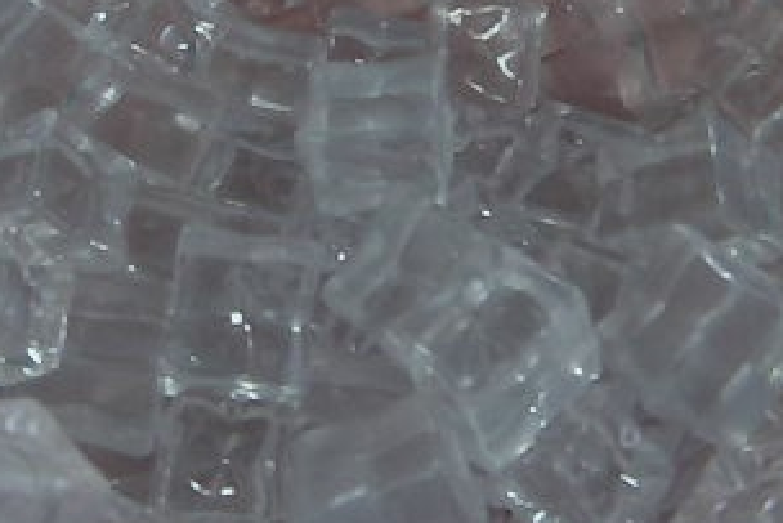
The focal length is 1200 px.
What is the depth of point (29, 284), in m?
0.18
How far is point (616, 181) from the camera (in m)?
0.20
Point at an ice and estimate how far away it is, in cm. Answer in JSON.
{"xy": [382, 483], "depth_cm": 17.0}
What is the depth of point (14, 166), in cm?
19.3
